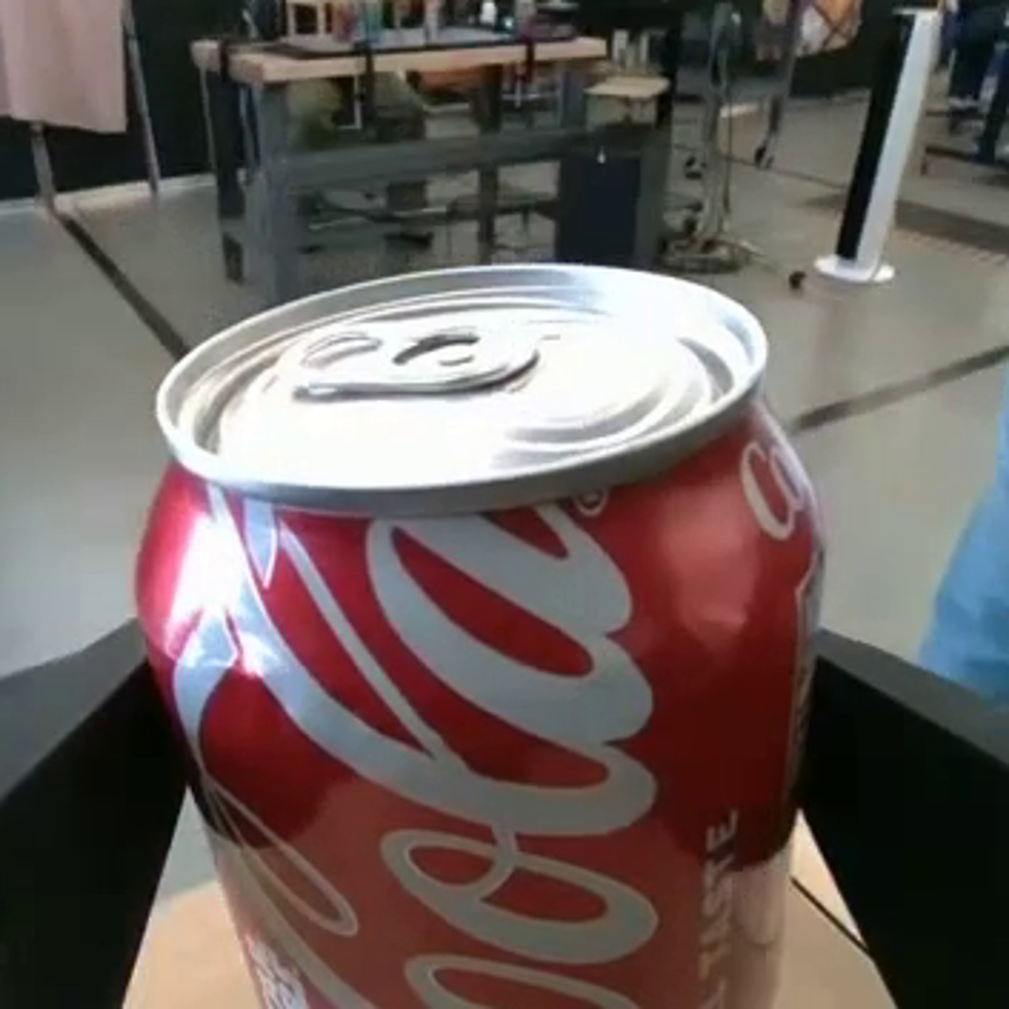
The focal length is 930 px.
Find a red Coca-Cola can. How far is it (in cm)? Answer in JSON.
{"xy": [478, 578], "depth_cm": 6.7}
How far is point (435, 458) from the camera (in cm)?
7.0
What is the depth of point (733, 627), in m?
0.071
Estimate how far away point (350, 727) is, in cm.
7.1
